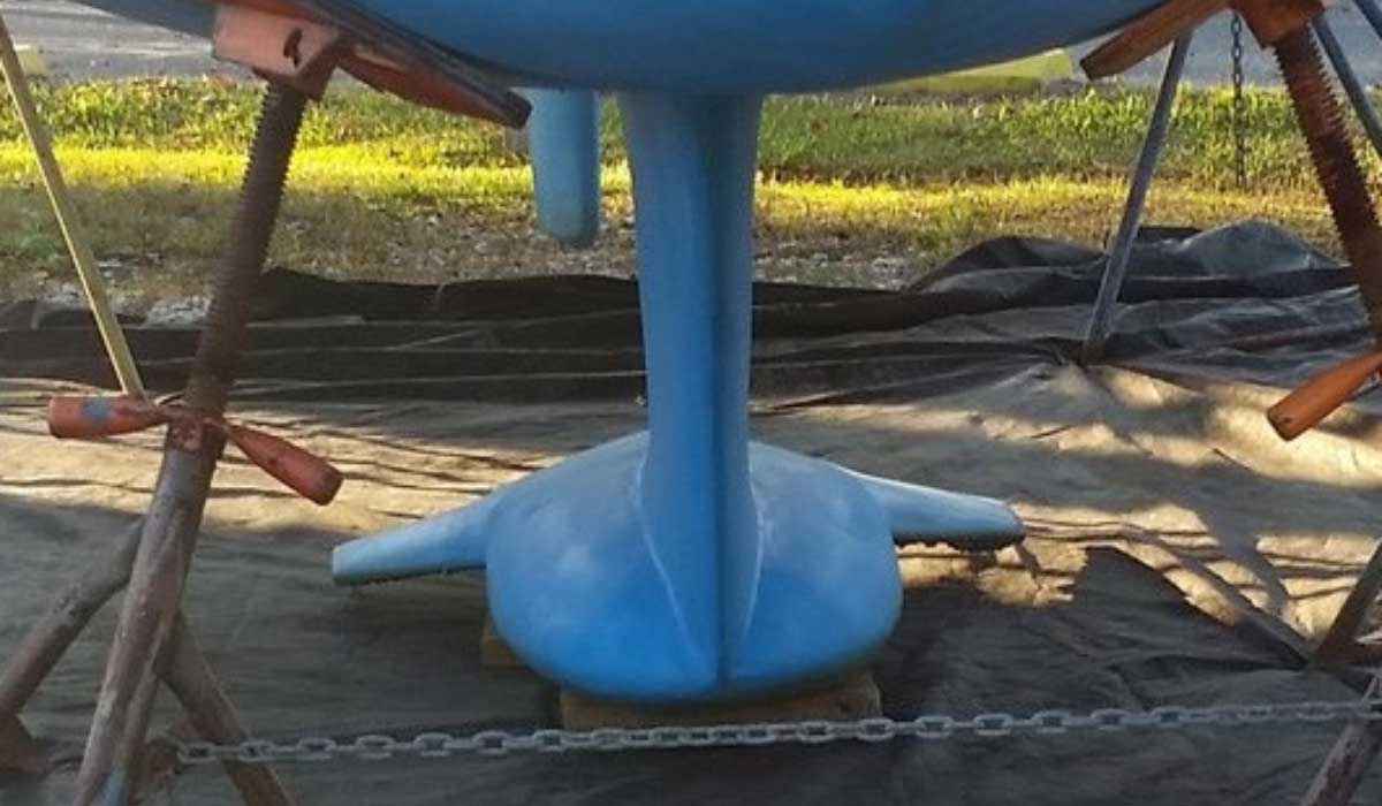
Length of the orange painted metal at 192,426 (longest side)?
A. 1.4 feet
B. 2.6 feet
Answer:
A. 1.4 feet
